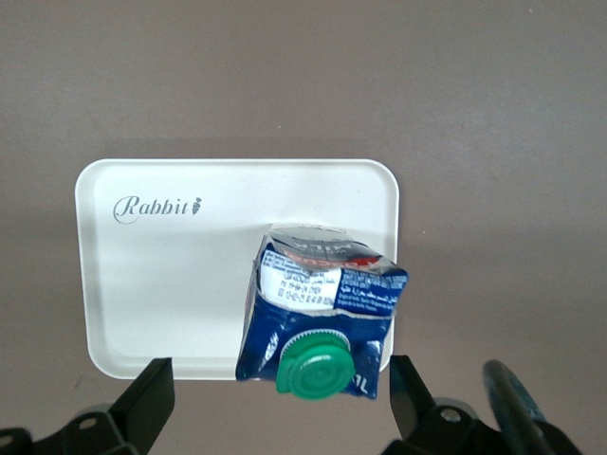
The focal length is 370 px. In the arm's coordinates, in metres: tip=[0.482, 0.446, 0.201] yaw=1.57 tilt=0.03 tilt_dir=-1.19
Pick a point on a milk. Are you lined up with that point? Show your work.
Milk: pixel (322, 303)
Going straight down, the gripper lands at: (281, 362)
Error right in the image ≈ 0.018 m
Error up in the image ≈ 0.029 m
Image right, in the arm's axes = (cos(yaw), sin(yaw)) = (cos(1.57), sin(1.57)) = (0.001, 1.000)
Image up, in the arm's axes = (-sin(yaw), cos(yaw)) = (-1.000, 0.001)
Move = error right × image right + error up × image up = 0.018 × (0.001, 1.000) + 0.029 × (-1.000, 0.001) = (-0.029, 0.018) m
Goal = tip + move = (0.482, 0.446) + (-0.029, 0.018) = (0.453, 0.464) m
Length of the move = √((-0.029)² + 0.018²) = 0.034 m
Lined up (within 0.02 m)? 0.034 ≥ 0.02, so no
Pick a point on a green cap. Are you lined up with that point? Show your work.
Green cap: pixel (313, 368)
Going straight down, the gripper lands at: (281, 362)
Error right in the image ≈ 0.014 m
Error up in the image ≈ 0.004 m
Image right, in the arm's axes = (cos(yaw), sin(yaw)) = (cos(1.57), sin(1.57)) = (0.001, 1.000)
Image up, in the arm's axes = (-sin(yaw), cos(yaw)) = (-1.000, 0.001)
Move = error right × image right + error up × image up = 0.014 × (0.001, 1.000) + 0.004 × (-1.000, 0.001) = (-0.004, 0.014) m
Goal = tip + move = (0.482, 0.446) + (-0.004, 0.014) = (0.478, 0.460) m
Length of the move = √((-0.004)² + 0.014²) = 0.015 m
Lined up (within 0.02 m)? 0.015 < 0.02, so yes
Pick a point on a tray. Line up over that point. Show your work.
Tray: pixel (172, 275)
Going straight down, the gripper lands at: (281, 362)
Error right in the image ≈ -0.123 m
Error up in the image ≈ -0.009 m, ignoring height (the point only appears above the landing spot because of the viewpoint)
Image right, in the arm's axes = (cos(yaw), sin(yaw)) = (cos(1.57), sin(1.57)) = (0.001, 1.000)
Image up, in the arm's axes = (-sin(yaw), cos(yaw)) = (-1.000, 0.001)
Move = error right × image right + error up × image up = -0.123 × (0.001, 1.000) + (-0.009) × (-1.000, 0.001) = (0.009, -0.123) m
Goal = tip + move = (0.482, 0.446) + (0.009, -0.123) = (0.491, 0.323) m
Length of the move = √(0.009² + (-0.123)²) = 0.123 m
Already lined up (within 0.02 m)? 0.123 ≥ 0.02, so no
